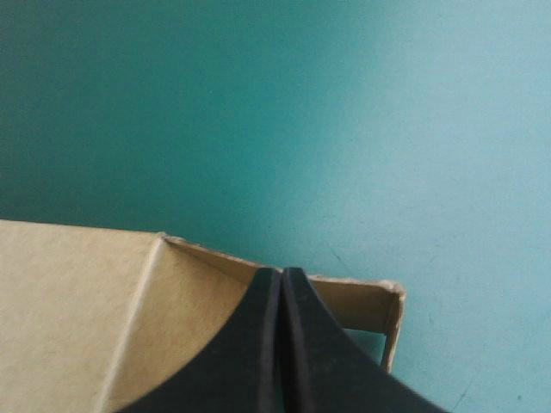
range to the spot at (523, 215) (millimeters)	326
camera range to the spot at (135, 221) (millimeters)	391
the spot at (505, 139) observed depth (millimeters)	340
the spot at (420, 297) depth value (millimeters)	329
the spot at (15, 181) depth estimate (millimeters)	426
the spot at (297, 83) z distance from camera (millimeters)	390
